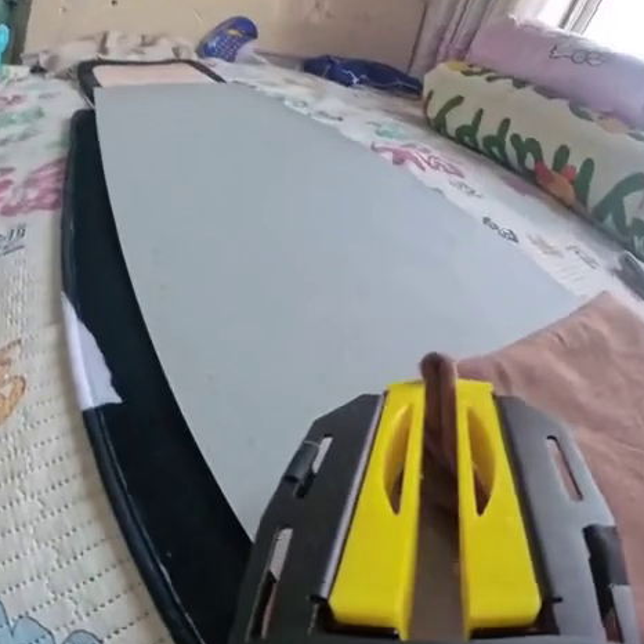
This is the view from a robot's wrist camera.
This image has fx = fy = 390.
Q: Which object lies further away from the lens, the spot at column 217, row 579 or the spot at column 199, row 136? Answer in a sentence.
A: The more distant is the spot at column 199, row 136.
Q: Find the distance between the spot at column 217, row 561 and the camera. Report lengths in mm. Answer in a sentence.
A: I'd say 195 mm.
Q: Distance of the spot at column 487, row 43 from camera < 800 mm? Reply YES or NO.
A: NO.
Q: Tell me the distance from the camera to the spot at column 188, row 361. Report lengths in mm. Tell me briefly.
A: About 301 mm.
Q: Between the spot at column 210, row 80 and the spot at column 507, row 177, which is at greater depth? Answer in a sentence.
A: It would be the spot at column 210, row 80.
